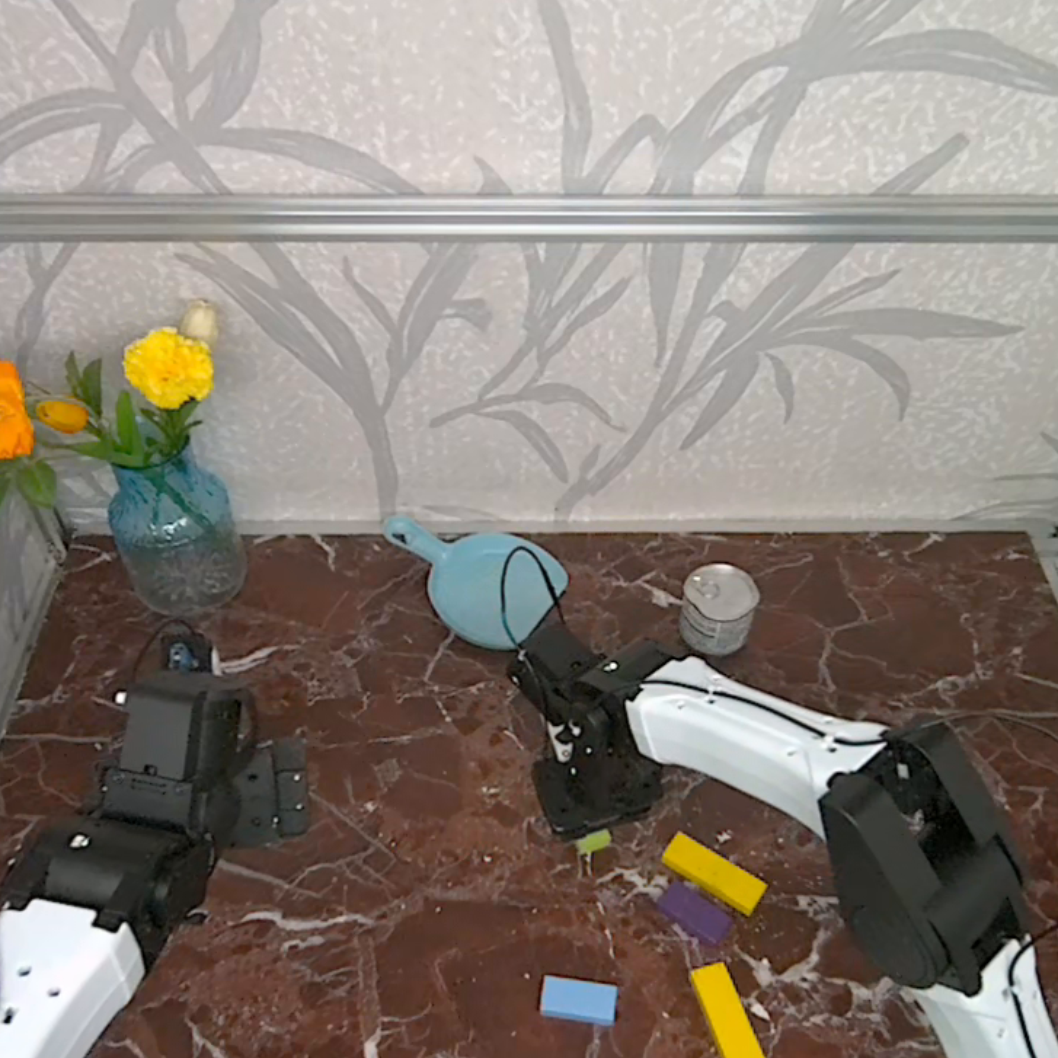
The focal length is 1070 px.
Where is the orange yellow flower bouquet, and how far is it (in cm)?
(9, 441), 80.9 cm
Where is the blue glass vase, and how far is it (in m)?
(178, 533), 1.073 m
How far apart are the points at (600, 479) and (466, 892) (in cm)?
51.0
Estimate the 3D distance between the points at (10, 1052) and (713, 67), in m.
0.86
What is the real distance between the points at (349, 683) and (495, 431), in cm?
31.9
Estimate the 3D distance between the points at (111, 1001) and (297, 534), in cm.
76.9
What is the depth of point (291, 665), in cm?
111.4
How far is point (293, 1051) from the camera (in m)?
0.86
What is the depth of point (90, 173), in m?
0.95
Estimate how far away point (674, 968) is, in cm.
90.9
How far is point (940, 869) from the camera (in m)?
0.59
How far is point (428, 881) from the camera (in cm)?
95.9
